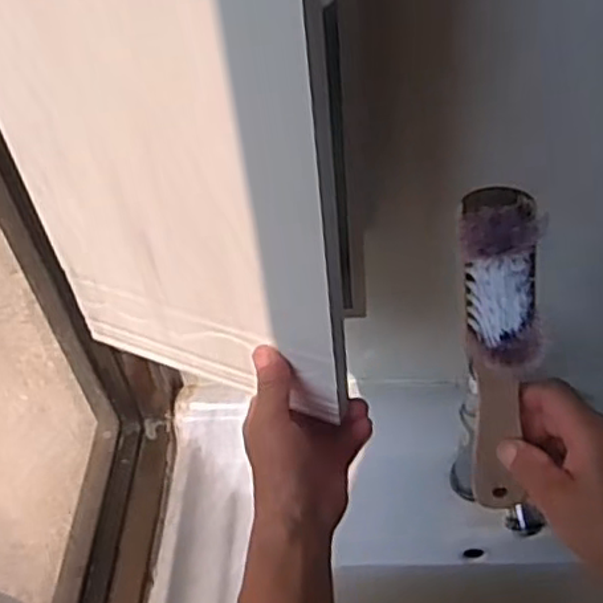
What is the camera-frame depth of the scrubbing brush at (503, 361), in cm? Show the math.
Opposite edges: (513, 188), (513, 529)
Actual span parallel to the image plane ≈ 18.9 cm
Apparent span = 529 - 188 = 341 px
Focal length ≈ 770 px
Distance = focal length · actual span / apparent span = 770 · 18.9 / 341 = 42.7 cm
